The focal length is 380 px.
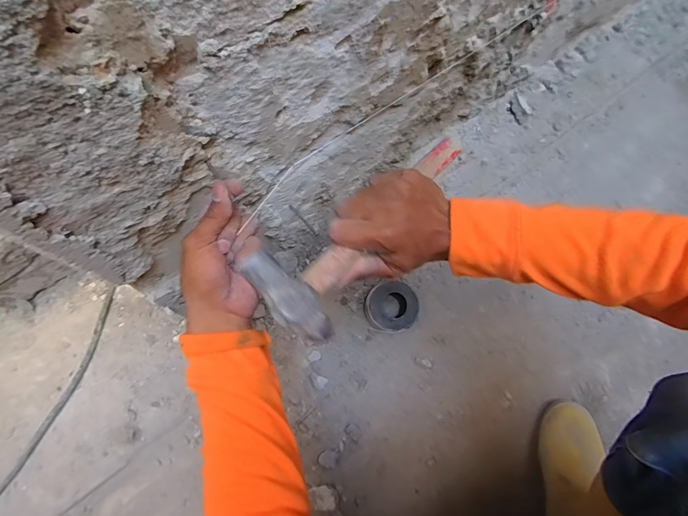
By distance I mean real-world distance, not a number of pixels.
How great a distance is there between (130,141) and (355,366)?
0.48 metres

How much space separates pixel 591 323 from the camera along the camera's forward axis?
670 millimetres

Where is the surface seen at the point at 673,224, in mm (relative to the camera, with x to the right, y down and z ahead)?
(274, -28, 318)

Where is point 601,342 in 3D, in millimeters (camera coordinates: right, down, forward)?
(447, 147, 664)

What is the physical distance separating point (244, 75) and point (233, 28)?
0.129 feet

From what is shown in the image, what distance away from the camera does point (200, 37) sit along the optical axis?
26.6 centimetres

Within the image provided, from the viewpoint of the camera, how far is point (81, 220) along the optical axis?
29.5 cm

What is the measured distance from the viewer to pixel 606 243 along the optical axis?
12.90 inches

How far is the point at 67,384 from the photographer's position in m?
0.59

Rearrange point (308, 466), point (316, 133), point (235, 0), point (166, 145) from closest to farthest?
point (235, 0)
point (166, 145)
point (316, 133)
point (308, 466)

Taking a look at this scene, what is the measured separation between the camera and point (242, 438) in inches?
13.31

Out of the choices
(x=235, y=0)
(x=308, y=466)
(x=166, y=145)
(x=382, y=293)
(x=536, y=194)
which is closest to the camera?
(x=235, y=0)

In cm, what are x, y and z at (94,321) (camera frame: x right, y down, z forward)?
(-39.8, 10.0, 61.1)

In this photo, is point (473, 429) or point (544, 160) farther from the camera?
point (544, 160)

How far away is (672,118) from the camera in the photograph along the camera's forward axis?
852 mm

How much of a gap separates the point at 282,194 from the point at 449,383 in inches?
16.48

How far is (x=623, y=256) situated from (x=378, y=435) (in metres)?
0.45

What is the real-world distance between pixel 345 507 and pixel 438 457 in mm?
161

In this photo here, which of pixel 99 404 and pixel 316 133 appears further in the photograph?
pixel 99 404

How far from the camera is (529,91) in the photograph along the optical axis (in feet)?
2.51

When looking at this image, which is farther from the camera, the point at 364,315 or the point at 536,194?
the point at 536,194

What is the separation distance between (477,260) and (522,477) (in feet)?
1.39

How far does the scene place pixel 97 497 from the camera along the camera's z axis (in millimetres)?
570
